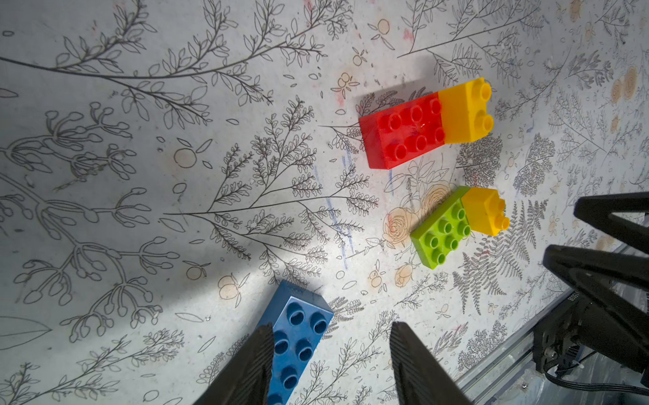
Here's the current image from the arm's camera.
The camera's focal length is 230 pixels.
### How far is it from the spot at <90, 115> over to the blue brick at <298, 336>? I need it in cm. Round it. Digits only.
14

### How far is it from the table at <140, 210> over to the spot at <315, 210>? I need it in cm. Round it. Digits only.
9

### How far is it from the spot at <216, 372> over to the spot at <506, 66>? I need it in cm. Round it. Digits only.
30

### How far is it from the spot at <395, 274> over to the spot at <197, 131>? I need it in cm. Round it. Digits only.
16

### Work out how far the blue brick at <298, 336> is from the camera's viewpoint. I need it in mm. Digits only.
127

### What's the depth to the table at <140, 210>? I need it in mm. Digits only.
105

